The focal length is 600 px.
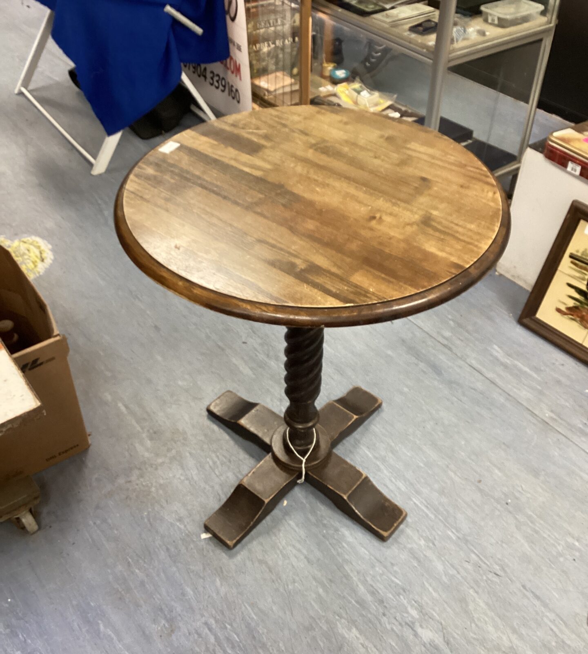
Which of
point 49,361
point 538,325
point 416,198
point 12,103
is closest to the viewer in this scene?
point 416,198

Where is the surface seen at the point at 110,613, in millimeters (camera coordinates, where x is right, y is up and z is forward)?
(-377, -586, 1222)

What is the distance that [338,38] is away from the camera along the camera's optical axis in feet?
7.38

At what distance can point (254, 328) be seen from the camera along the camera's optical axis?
1.86 meters

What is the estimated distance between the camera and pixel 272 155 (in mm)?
1117

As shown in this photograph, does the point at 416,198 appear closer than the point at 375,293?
No

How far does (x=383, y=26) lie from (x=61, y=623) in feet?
6.32

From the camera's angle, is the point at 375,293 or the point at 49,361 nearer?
the point at 375,293

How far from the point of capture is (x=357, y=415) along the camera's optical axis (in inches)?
61.1

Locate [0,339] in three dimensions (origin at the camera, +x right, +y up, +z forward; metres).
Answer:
(-0.57, -0.02, 1.15)

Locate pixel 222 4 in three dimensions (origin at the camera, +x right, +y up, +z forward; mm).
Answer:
(-258, 1157, 2143)

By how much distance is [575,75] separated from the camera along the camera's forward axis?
261cm

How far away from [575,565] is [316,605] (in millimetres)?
565

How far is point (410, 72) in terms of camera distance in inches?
84.8

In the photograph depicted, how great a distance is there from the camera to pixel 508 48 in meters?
2.03

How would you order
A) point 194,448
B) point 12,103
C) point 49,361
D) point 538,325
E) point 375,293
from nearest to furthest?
point 375,293, point 49,361, point 194,448, point 538,325, point 12,103

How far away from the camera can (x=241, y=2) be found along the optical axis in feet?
6.83

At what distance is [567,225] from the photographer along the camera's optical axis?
1.66 meters

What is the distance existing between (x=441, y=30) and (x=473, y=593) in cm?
152

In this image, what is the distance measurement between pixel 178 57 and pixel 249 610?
1.91 meters

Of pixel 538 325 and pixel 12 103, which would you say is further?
pixel 12 103

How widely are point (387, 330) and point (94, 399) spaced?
2.89 ft

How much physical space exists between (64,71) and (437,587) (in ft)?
10.6
